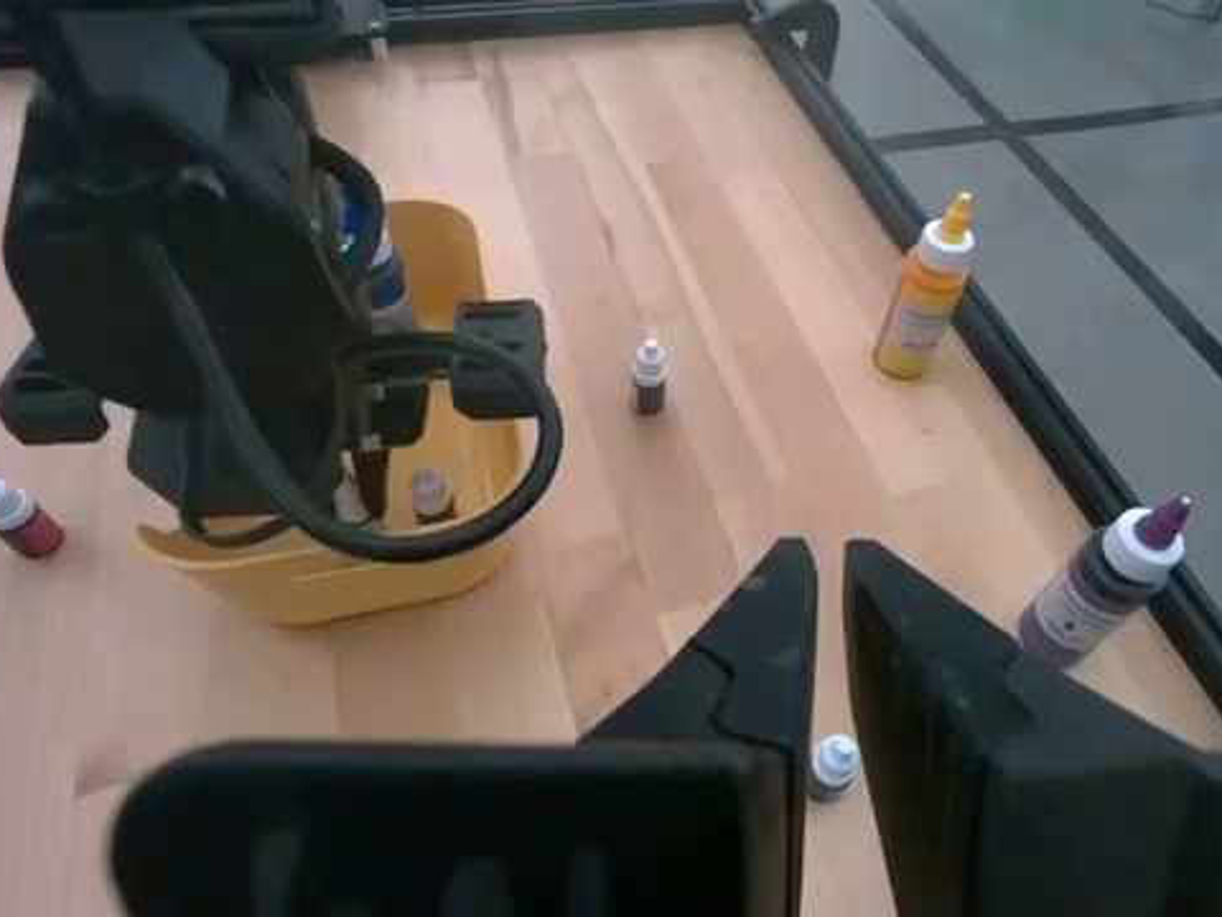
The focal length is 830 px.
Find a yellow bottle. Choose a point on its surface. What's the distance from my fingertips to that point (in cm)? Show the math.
Where the fingertips would meet: pixel (814, 599), depth ≈ 10.9 cm
Yellow bottle: pixel (925, 289), depth ≈ 44.9 cm
Ahead = object depth - fingertip depth = 44.9 - 10.9 = 34.0 cm
Right of the fingertips ≈ 9.3 cm
Down from the fingertips ≈ -11.0 cm
Distance = √(ahead² + right² + down²) = √(34.0² + 9.3² + (-11.0)²) = 36.9 cm
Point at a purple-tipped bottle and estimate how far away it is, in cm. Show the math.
Position in the image: (1101, 584)
Edges: (1081, 545), (1137, 608)
Span in pixels = √((1137 - 1081)² + (608 - 545)²) = 84 px
Physical span ≈ 3.4 cm
Distance from the camera = focal length × physical span / span in pixels = 830 × 3.4 / 84 = 33.6 cm
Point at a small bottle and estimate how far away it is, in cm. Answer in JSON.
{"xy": [833, 760], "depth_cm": 33.4}
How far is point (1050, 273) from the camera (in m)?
1.895
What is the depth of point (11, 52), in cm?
57.3
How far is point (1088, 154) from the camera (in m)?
2.245
